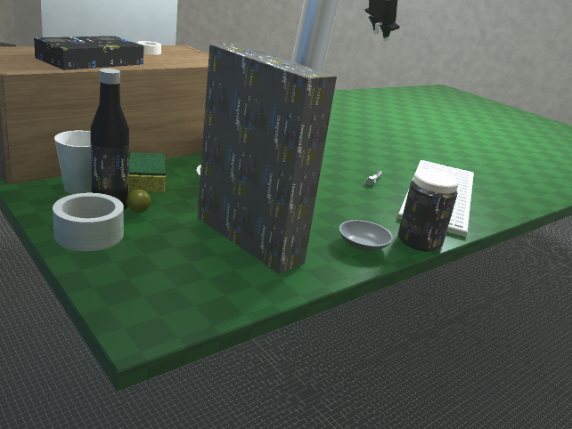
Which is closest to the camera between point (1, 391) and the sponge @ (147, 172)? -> I'd say the sponge @ (147, 172).
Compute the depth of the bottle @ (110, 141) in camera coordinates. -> 865 millimeters.
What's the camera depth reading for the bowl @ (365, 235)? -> Depth: 960 millimeters.
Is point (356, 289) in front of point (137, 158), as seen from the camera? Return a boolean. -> true
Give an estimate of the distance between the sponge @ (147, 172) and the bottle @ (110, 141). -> Around 136 millimeters, point to point.
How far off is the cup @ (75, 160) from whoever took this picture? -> Depth: 925 millimeters.
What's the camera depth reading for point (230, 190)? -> I'd estimate 860 millimeters.
